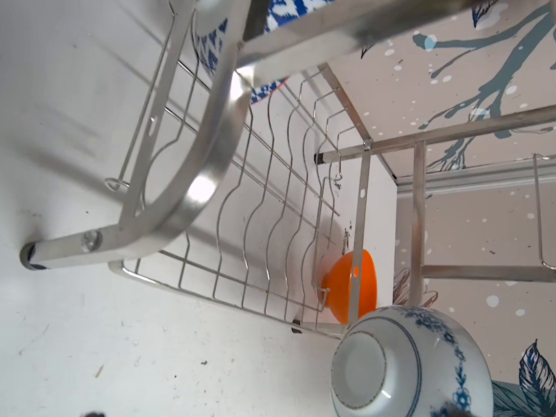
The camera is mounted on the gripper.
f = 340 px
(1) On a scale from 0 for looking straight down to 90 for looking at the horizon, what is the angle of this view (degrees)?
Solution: 56°
